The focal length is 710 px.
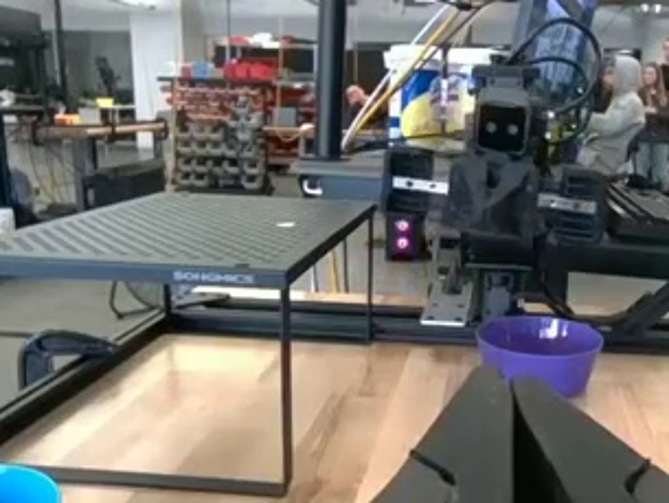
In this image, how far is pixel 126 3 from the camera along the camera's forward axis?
4680mm

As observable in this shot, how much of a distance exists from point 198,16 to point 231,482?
443.9cm

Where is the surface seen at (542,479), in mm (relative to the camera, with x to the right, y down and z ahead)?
(24, 26, 77)

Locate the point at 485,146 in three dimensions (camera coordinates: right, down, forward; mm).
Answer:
(119, -82, 547)

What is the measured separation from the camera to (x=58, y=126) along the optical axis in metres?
4.336

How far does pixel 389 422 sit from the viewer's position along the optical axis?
1.821ft

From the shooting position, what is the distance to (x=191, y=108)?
392.9cm

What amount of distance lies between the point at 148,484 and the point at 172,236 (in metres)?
0.192

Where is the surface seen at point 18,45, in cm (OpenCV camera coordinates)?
(-183.8, -121.8, 460.9)

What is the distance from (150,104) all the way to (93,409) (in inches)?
174.28

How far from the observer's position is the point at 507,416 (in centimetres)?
8.5

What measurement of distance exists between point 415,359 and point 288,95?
11.736 ft

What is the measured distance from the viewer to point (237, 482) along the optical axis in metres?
0.469

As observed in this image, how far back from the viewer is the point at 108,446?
0.531 metres

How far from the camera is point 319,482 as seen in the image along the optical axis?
48.0cm

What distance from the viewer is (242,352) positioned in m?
0.701

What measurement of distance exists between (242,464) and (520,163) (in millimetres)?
306

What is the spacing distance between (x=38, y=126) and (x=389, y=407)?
167.19 inches
